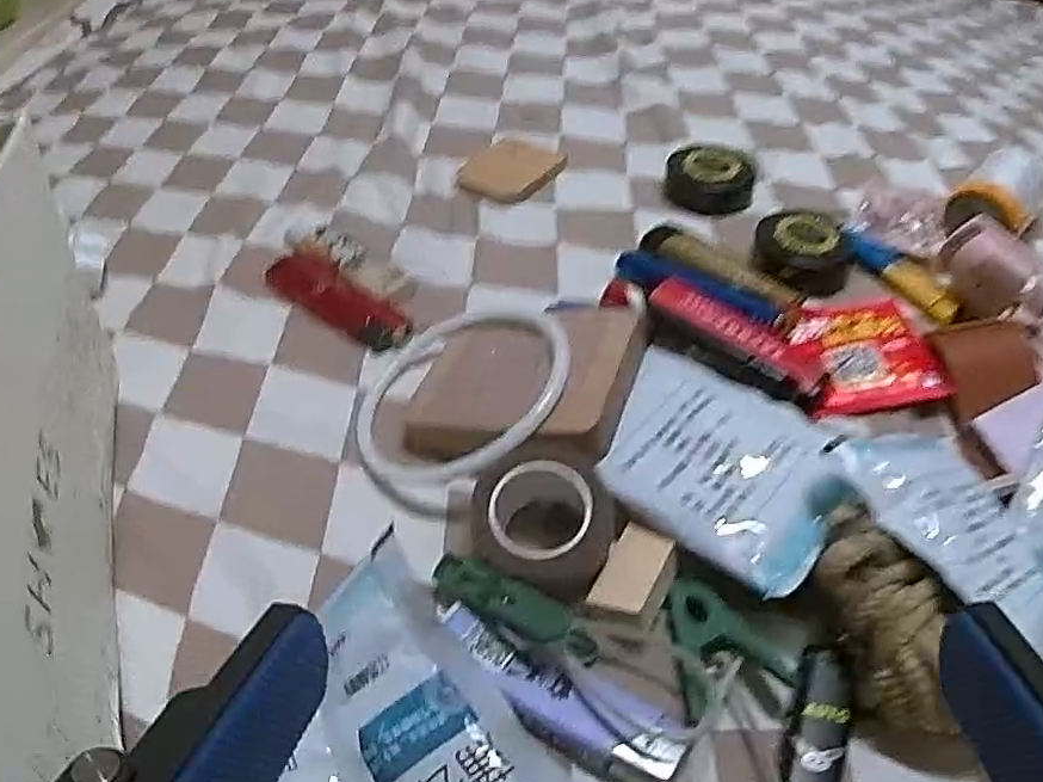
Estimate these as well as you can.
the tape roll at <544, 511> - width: 0.043 m.
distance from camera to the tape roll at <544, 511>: 0.213 m.
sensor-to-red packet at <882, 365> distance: 0.290 m.
